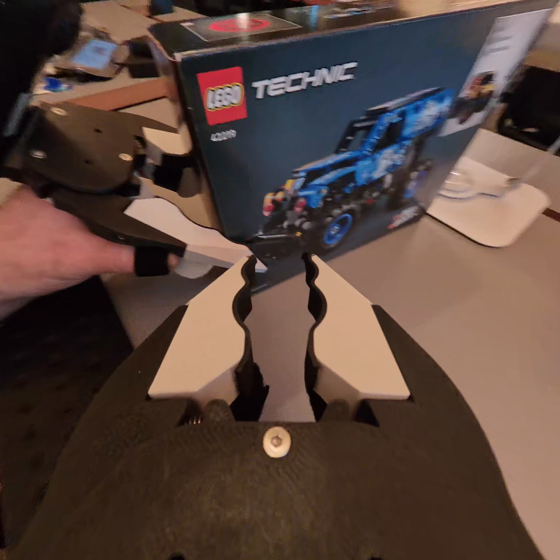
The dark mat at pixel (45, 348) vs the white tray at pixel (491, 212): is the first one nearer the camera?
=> Yes.
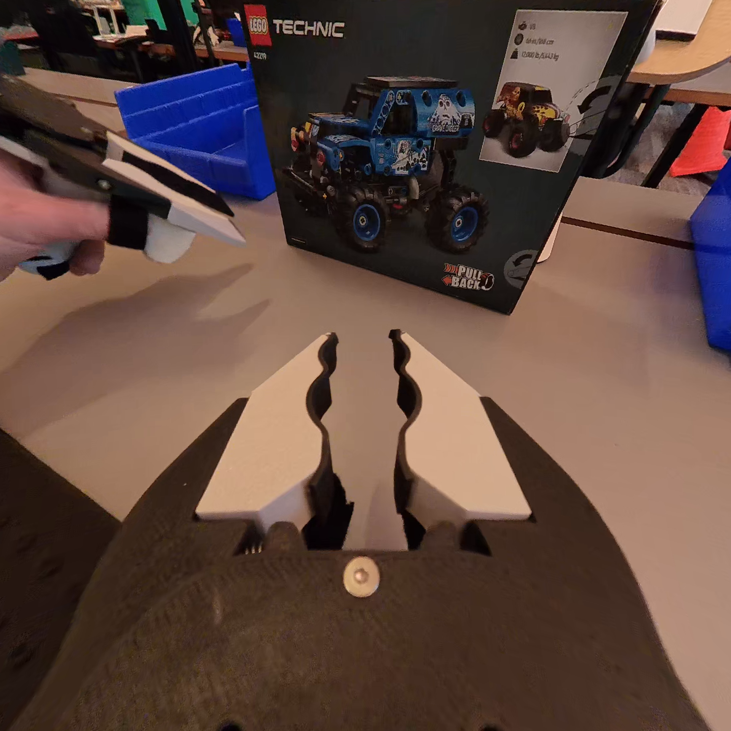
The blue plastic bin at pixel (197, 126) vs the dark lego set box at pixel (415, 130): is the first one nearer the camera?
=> No.
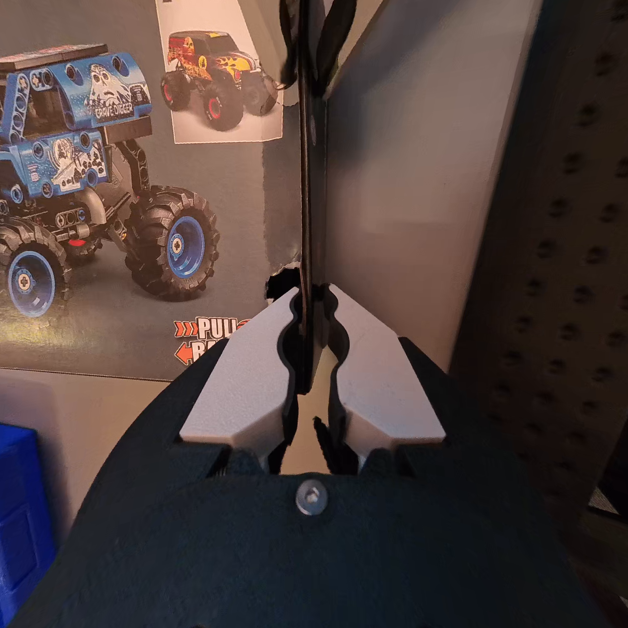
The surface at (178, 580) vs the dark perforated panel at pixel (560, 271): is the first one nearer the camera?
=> Yes.
